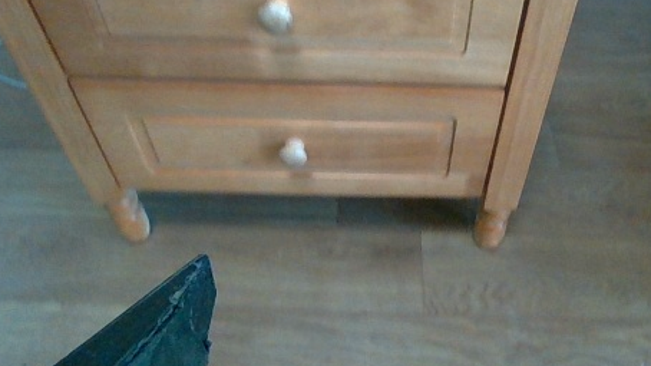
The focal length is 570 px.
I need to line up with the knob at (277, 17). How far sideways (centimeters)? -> left by 9.3 centimeters
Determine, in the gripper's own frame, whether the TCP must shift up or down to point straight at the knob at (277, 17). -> down
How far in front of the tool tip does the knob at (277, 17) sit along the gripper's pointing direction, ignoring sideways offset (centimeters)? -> 33.3 centimeters
